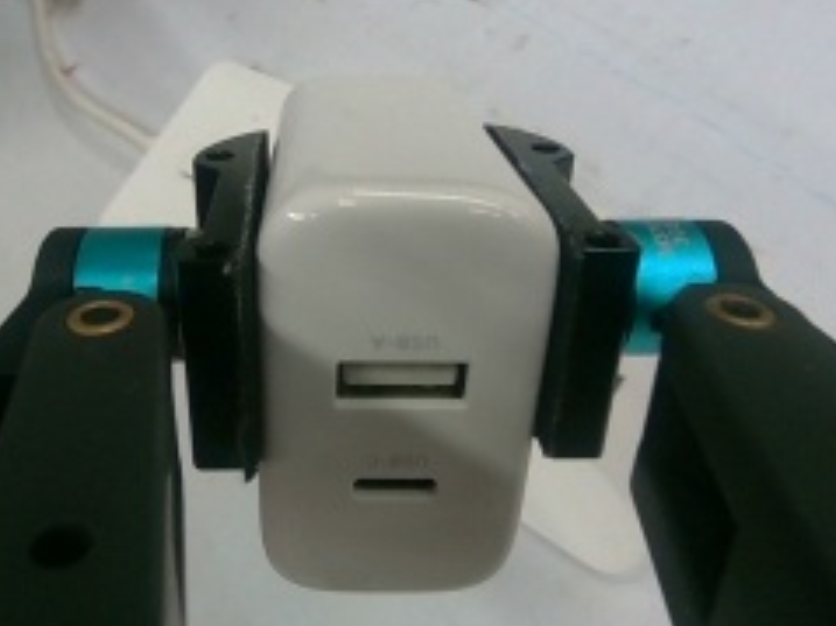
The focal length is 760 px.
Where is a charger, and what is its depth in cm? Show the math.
Position in the image: (404, 236)
Opposite edges: (264, 333), (547, 333)
Size in the image = 547 - 264 = 283 px
Real size ≈ 3.2 cm
Depth = focal length * real size / size in the image = 760 * 3.2 / 283 = 8.6 cm
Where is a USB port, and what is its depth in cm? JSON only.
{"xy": [362, 379], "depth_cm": 8.8}
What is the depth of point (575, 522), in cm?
18.6
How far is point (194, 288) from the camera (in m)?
0.08
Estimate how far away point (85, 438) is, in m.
0.06
